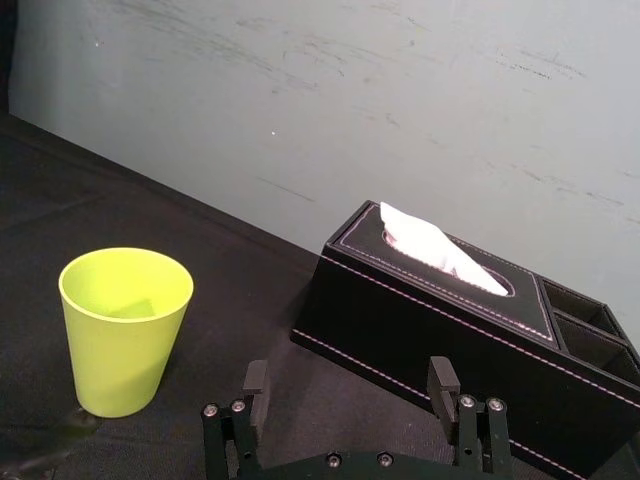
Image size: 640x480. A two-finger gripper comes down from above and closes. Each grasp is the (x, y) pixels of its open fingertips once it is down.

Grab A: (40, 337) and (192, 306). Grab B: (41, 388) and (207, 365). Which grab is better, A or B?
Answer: A

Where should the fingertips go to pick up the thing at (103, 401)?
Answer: [[33, 322], [205, 323]]

